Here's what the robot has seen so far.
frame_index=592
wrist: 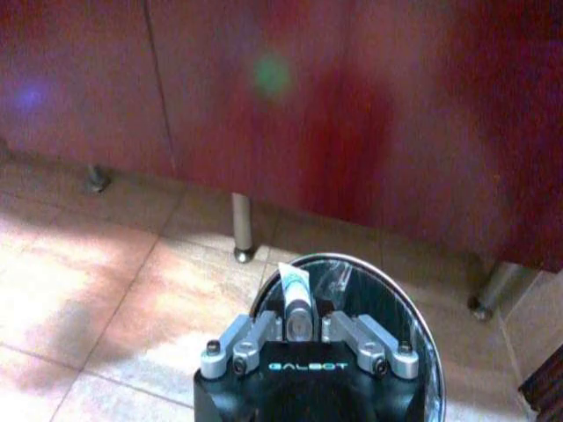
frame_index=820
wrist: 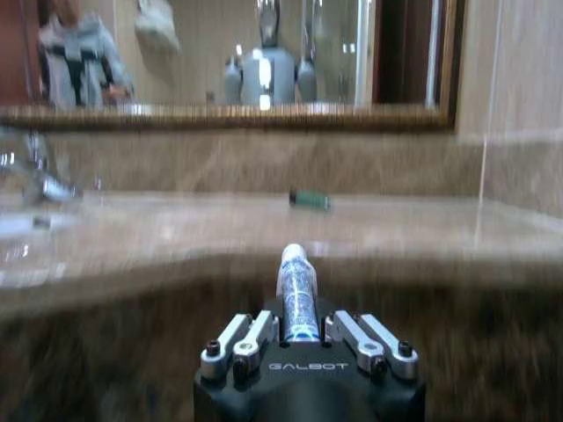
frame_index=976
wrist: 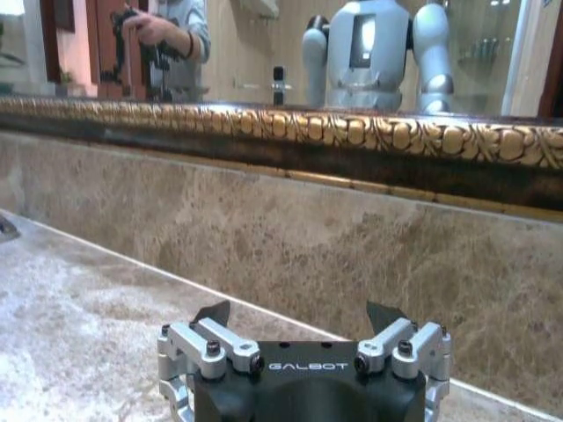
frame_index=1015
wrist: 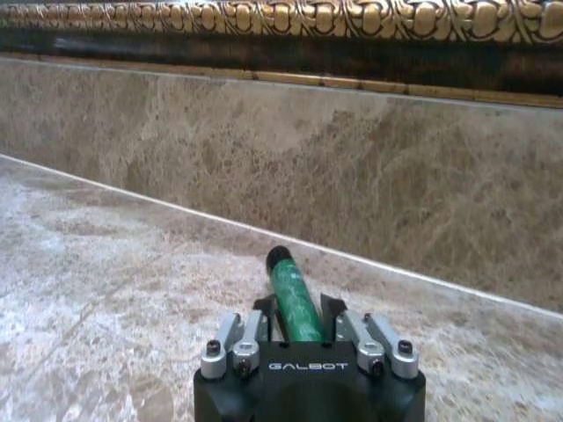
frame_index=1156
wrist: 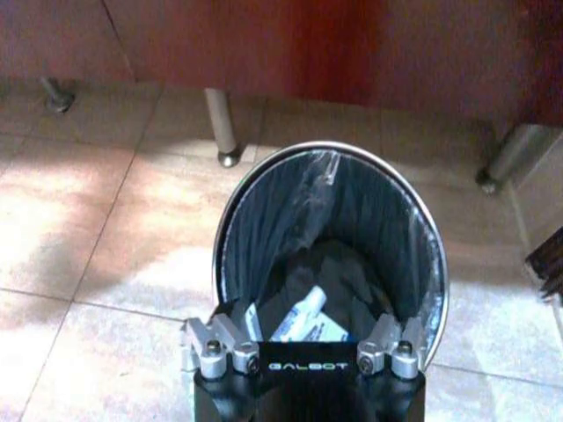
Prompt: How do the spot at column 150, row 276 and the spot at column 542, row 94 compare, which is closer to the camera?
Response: The spot at column 542, row 94

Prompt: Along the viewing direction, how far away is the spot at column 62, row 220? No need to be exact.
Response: 64 centimetres

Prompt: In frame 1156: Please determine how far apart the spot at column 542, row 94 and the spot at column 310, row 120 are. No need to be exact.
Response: 45 centimetres

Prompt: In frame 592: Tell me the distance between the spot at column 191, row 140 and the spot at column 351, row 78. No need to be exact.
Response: 31 centimetres

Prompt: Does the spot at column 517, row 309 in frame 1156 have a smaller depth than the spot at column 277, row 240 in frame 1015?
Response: No

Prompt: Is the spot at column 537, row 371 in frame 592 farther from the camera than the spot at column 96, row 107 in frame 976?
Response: Yes

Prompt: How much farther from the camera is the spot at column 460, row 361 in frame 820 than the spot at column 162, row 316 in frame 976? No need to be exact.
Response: 10 centimetres

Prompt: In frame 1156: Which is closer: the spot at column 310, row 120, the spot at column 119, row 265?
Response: The spot at column 119, row 265

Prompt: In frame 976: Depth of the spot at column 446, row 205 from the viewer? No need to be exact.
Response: 25 centimetres

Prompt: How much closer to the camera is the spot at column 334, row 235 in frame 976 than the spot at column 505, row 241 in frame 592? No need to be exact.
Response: 22 centimetres

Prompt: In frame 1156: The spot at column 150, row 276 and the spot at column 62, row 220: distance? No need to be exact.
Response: 25 centimetres

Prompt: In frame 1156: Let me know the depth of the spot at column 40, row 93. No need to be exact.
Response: 82 centimetres

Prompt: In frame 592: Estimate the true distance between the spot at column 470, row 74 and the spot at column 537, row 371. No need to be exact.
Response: 47 centimetres

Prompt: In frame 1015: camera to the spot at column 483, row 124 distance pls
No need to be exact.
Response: 23 centimetres

